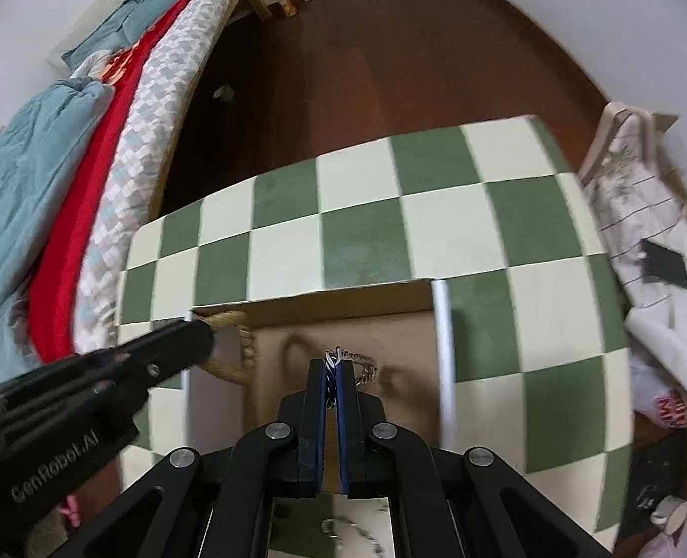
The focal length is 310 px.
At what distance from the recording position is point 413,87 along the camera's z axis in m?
0.878

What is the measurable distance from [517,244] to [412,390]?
0.469 feet

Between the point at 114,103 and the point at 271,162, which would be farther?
the point at 271,162

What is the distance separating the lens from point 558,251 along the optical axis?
0.209 meters

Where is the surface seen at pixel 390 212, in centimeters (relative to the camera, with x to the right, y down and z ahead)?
(4.1, -5.8, 26.5)

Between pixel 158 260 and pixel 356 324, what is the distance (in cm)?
27.5

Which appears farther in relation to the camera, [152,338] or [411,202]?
[411,202]

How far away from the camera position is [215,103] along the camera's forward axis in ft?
3.974

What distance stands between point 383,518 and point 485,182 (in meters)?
0.295

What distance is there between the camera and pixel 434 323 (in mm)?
225

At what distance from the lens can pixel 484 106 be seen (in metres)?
0.779

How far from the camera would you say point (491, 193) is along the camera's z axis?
0.790 ft

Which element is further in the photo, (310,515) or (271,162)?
(271,162)

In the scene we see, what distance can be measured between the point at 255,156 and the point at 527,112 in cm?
91.7

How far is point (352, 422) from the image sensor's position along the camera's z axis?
0.085 metres

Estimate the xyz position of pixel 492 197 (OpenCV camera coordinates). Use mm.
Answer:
(129, -70, 239)

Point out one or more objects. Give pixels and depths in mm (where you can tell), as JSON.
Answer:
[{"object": "silver chain", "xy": [358, 546]}, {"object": "silver twisted bracelet", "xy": [366, 365]}, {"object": "open cardboard box", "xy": [438, 330]}, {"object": "green-and-cream checkered table", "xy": [363, 230], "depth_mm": 268}, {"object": "phone", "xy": [654, 260]}, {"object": "tan beaded bracelet", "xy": [242, 335]}]

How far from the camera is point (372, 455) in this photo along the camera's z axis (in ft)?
0.243
